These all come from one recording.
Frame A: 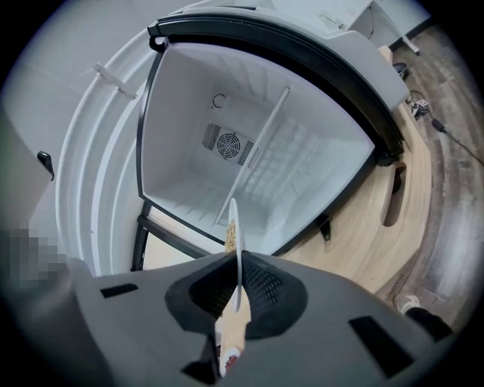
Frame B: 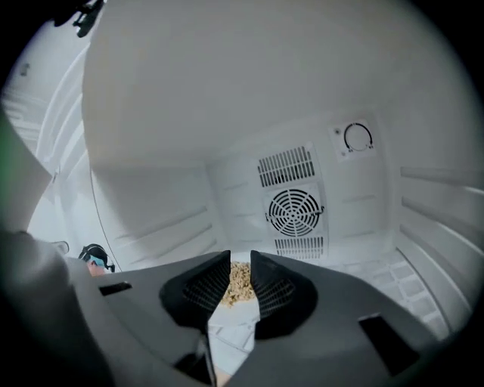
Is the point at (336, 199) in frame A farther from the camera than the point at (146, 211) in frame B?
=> yes
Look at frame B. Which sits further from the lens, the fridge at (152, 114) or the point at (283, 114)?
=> the point at (283, 114)
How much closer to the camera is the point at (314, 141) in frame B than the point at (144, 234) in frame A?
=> 89.7 cm
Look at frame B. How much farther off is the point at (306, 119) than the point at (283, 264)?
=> 5.7 cm
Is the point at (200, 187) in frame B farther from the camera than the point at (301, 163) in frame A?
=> no
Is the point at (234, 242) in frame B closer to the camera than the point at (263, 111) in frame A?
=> yes
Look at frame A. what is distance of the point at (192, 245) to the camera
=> 110.1 cm
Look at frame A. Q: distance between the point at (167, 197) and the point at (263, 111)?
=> 39.0 cm
